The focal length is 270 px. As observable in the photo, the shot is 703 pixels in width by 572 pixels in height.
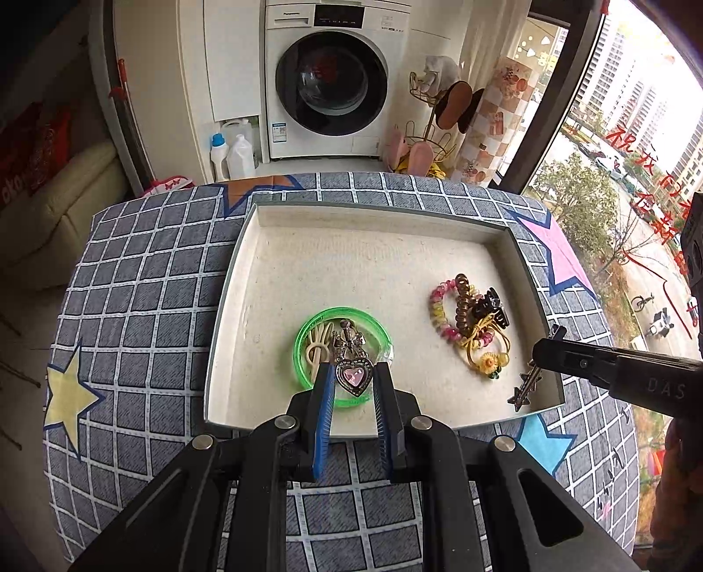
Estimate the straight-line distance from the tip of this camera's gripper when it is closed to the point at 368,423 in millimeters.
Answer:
82

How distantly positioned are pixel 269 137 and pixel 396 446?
1399 mm

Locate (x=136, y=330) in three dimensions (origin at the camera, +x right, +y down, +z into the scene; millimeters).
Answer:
(-213, 29, 200)

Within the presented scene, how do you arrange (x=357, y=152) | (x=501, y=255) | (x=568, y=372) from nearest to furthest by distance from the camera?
1. (x=568, y=372)
2. (x=501, y=255)
3. (x=357, y=152)

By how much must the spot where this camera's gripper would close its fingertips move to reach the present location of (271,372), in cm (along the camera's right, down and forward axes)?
(-6.5, 2.1, 7.0)

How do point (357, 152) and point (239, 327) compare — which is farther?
point (357, 152)

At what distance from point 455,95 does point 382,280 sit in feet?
3.288

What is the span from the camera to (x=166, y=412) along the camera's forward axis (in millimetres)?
171

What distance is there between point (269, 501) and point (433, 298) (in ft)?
0.725

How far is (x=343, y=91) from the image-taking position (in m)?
0.851

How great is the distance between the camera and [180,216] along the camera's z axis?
27.6 cm

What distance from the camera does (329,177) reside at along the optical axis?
1.060 feet

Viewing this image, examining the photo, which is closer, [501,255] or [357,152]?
[501,255]

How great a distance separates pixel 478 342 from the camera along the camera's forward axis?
0.222m

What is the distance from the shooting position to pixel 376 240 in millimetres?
280

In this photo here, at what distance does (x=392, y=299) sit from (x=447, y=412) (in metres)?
0.111

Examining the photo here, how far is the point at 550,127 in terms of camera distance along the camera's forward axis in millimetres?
694

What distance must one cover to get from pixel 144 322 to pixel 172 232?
0.118 meters

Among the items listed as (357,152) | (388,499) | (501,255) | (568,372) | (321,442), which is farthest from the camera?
(357,152)

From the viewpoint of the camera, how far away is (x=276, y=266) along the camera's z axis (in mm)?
250

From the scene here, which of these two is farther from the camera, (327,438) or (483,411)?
(483,411)

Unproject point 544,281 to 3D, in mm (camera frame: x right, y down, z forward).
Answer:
(245, -25, 288)

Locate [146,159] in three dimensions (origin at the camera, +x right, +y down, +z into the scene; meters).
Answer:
(-0.769, -0.523, 0.677)

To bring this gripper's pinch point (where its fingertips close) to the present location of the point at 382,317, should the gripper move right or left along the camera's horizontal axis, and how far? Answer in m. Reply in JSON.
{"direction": "right", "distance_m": 0.024}

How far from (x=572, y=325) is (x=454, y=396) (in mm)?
203

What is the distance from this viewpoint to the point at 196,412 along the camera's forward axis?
6.95 inches

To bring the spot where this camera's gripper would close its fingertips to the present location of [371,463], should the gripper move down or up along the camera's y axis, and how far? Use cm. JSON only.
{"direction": "down", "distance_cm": 8.5}
